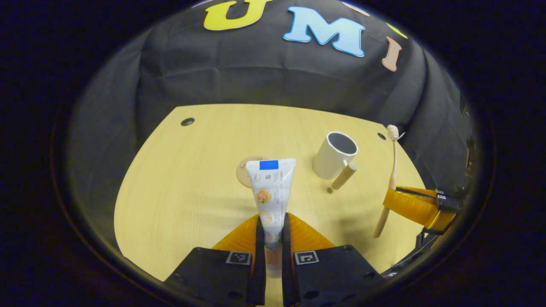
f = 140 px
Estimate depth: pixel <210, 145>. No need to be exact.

about 40 cm

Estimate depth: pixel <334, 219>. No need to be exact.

about 26 cm

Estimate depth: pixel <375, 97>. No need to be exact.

about 59 cm

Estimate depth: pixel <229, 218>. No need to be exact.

about 25 cm

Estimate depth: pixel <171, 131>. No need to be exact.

about 42 cm

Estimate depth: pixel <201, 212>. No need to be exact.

about 24 cm

